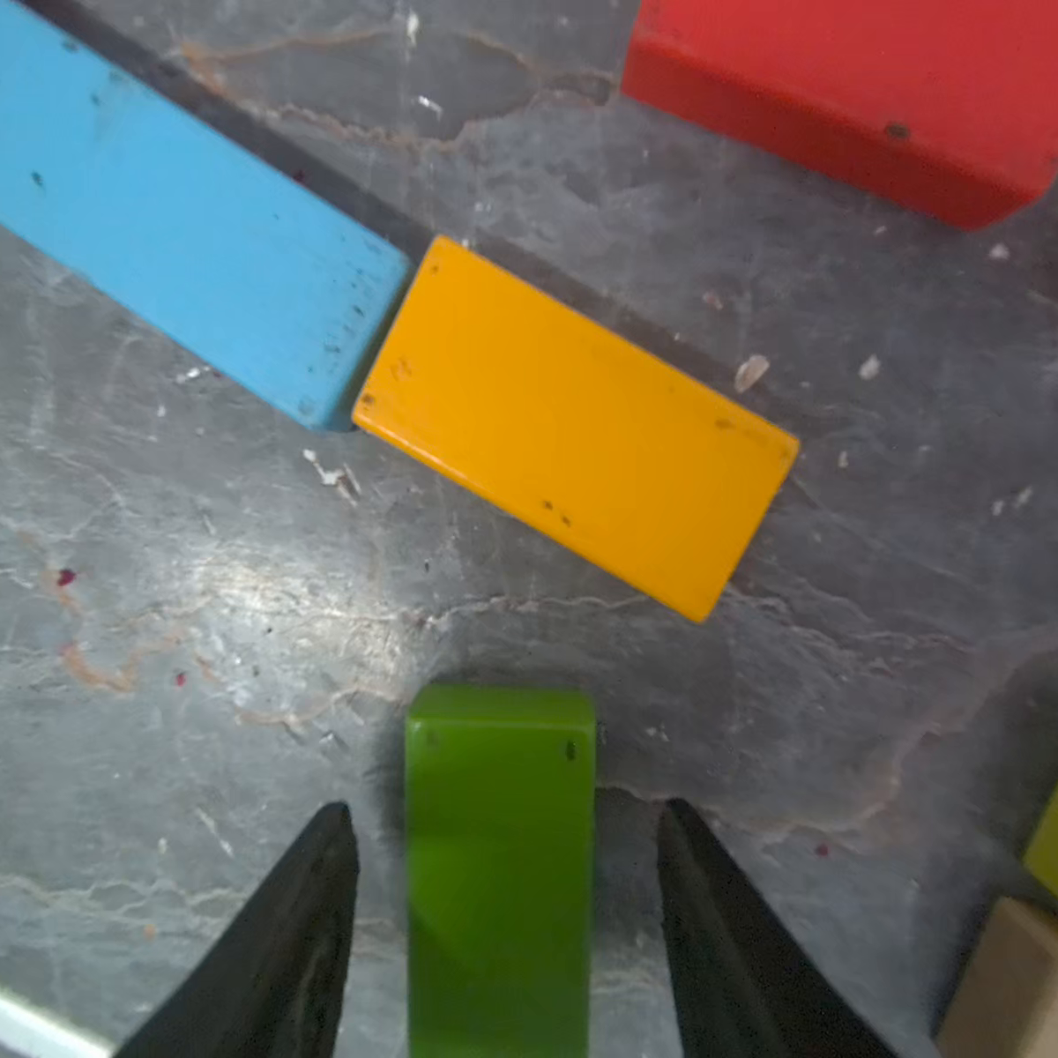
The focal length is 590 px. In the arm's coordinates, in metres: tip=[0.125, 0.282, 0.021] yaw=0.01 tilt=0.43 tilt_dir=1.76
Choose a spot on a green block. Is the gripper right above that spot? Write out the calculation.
Green block: pixel (502, 881)
Going straight down, the gripper lands at: (512, 850)
Offset right in the picture: about -0.001 m
Offset up in the picture: about -0.003 m
Picture right, in the arm's axes = (cos(yaw), sin(yaw)) = (cos(0.01), sin(0.01)) = (1.000, 0.010)
Picture up, in the arm's axes = (-sin(yaw), cos(yaw)) = (-0.010, 1.000)
Move = offset right * picture right + offset up * picture up = -0.001 * (1.000, 0.010) + (-0.003) * (-0.010, 1.000) = (-0.001, -0.003) m
New position = tip + move = (0.125, 0.282) + (-0.001, -0.003) = (0.124, 0.279) m
Distance to move = sqrt((-0.001)^2 + (-0.003)^2) = 0.003 m
Lined up (within 0.02 m)? 0.003 < 0.02, so yes
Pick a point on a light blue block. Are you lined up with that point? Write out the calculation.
Light blue block: pixel (137, 201)
Going straight down, the gripper lands at: (512, 850)
Offset right in the picture: about -0.057 m
Offset up in the picture: about 0.095 m
Picture right, in the arm's axes = (cos(yaw), sin(yaw)) = (cos(0.01), sin(0.01)) = (1.000, 0.010)
Picture up, in the arm's axes = (-sin(yaw), cos(yaw)) = (-0.010, 1.000)
Move = offset right * picture right + offset up * picture up = -0.057 * (1.000, 0.010) + 0.095 * (-0.010, 1.000) = (-0.058, 0.094) m
New position = tip + move = (0.125, 0.282) + (-0.058, 0.094) = (0.067, 0.376) m
Distance to move = sqrt((-0.058)^2 + 0.094^2) = 0.110 m
Lined up (within 0.02 m)? 0.110 >= 0.02, so no
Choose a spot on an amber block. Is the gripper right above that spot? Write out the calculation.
Amber block: pixel (573, 425)
Going straight down, the gripper lands at: (512, 850)
Offset right in the picture: about 0.010 m
Offset up in the picture: about 0.063 m
Picture right, in the arm's axes = (cos(yaw), sin(yaw)) = (cos(0.01), sin(0.01)) = (1.000, 0.010)
Picture up, in the arm's axes = (-sin(yaw), cos(yaw)) = (-0.010, 1.000)
Move = offset right * picture right + offset up * picture up = 0.010 * (1.000, 0.010) + 0.063 * (-0.010, 1.000) = (0.009, 0.063) m
New position = tip + move = (0.125, 0.282) + (0.009, 0.063) = (0.134, 0.345) m
Distance to move = sqrt(0.009^2 + 0.063^2) = 0.064 m
Lined up (within 0.02 m)? 0.064 >= 0.02, so no
